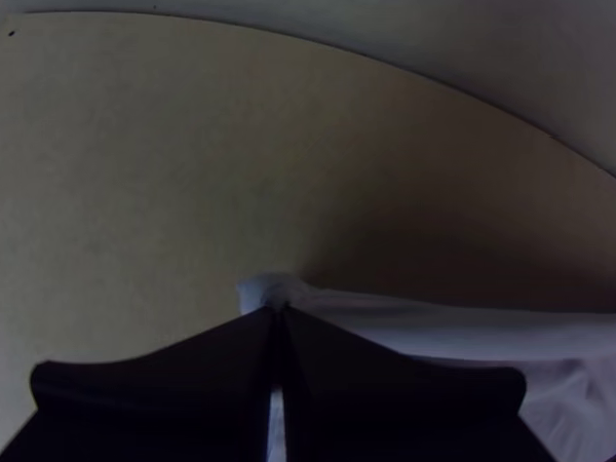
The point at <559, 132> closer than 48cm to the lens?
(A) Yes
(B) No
(A)
